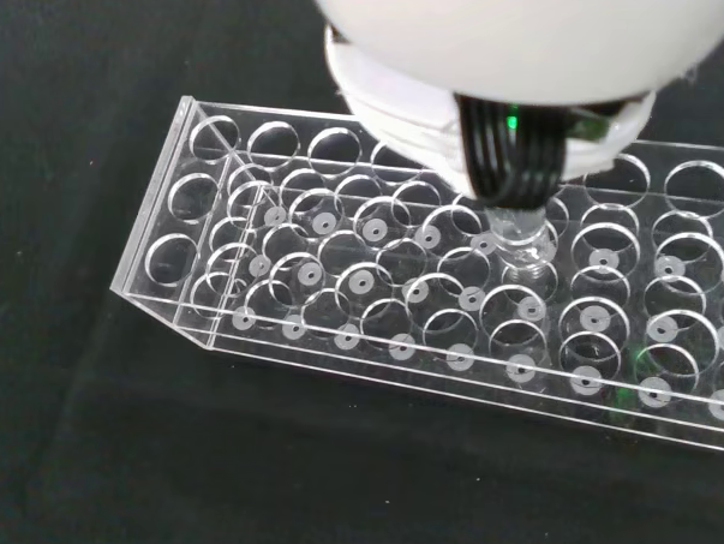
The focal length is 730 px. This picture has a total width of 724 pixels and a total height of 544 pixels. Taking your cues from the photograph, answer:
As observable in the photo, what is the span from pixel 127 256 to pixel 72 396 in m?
0.098

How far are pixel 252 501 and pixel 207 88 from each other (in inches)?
7.96

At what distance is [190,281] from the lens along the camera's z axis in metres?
0.283

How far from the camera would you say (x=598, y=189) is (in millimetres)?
296

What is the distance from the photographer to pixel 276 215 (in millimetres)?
325

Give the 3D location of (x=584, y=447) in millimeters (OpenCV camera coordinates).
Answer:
(81, 64, 267)

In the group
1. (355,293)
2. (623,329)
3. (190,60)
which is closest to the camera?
(623,329)

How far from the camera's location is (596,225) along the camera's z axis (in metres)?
0.292

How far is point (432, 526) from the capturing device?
269mm

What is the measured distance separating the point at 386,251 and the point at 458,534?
0.380 ft

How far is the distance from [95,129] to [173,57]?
0.054 metres

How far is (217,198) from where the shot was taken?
0.295 meters

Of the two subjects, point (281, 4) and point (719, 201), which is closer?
point (719, 201)

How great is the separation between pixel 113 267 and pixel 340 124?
0.451ft

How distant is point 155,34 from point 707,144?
27.5cm

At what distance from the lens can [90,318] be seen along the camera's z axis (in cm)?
33.4

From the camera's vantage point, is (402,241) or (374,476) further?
(402,241)

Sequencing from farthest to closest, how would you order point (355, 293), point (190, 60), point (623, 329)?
point (190, 60) > point (355, 293) > point (623, 329)

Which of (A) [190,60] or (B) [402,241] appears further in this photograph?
(A) [190,60]

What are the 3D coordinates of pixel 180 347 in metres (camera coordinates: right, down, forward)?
(-0.078, 0.033, 0.319)

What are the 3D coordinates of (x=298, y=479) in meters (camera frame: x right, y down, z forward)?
(-0.025, 0.081, 0.286)

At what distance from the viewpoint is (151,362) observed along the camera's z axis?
1.047 feet

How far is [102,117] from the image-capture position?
0.377 m
